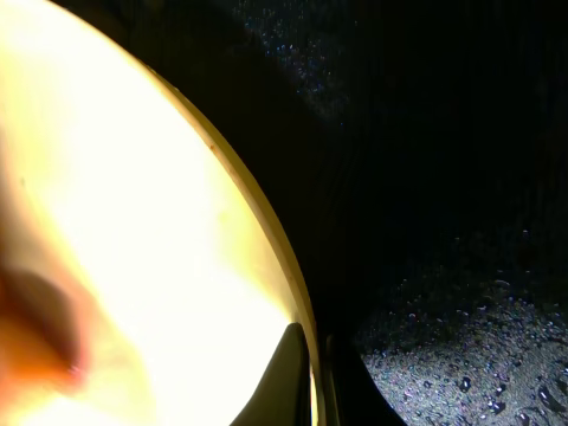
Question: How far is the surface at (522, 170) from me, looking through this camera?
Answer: Approximately 74 mm

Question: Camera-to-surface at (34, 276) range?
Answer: Approximately 135 mm

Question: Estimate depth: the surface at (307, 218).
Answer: Approximately 94 mm

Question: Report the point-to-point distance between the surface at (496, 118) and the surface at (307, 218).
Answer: Approximately 46 mm

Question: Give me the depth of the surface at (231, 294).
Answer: Approximately 108 mm

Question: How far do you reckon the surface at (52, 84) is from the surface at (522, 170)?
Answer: Approximately 121 mm

